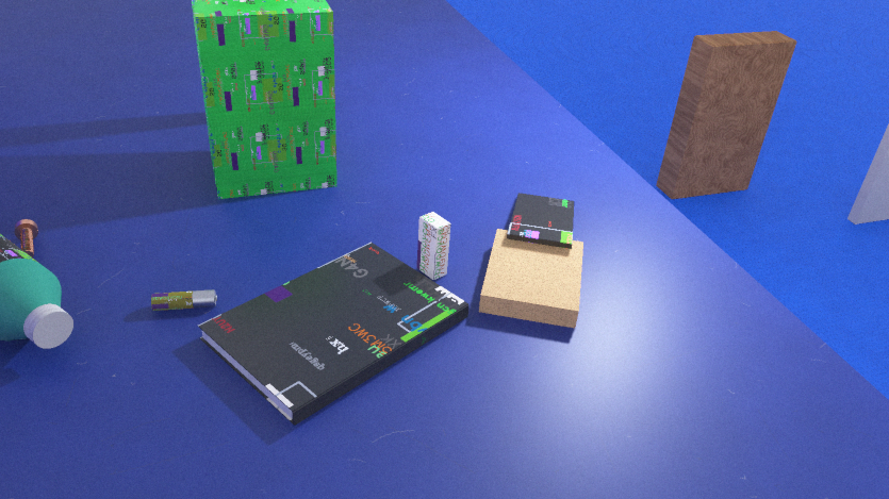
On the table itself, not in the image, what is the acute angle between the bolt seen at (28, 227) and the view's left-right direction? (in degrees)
64

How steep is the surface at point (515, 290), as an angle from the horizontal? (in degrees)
0

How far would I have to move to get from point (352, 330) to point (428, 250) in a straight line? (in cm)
11.3

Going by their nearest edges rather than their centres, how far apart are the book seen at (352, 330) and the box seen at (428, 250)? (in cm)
1.4

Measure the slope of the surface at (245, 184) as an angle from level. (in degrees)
90

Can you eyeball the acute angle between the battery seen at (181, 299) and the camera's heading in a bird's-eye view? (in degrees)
76

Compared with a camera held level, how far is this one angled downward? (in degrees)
34

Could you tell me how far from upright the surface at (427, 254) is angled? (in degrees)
0

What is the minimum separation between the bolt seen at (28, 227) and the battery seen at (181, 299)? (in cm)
12.9

